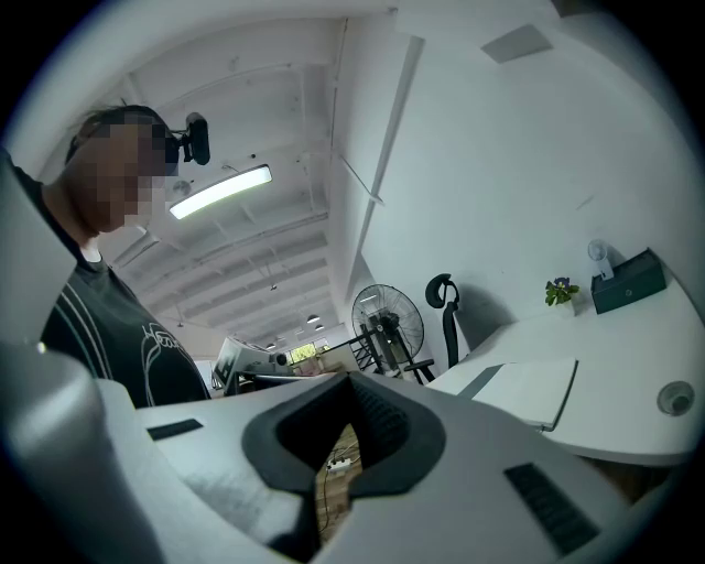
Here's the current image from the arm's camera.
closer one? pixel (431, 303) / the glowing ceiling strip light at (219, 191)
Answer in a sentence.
Pixel (431, 303) is closer to the camera.
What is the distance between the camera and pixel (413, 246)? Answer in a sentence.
The depth is 4.0 ft.
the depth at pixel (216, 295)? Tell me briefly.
Somewhere near 12.7 ft.
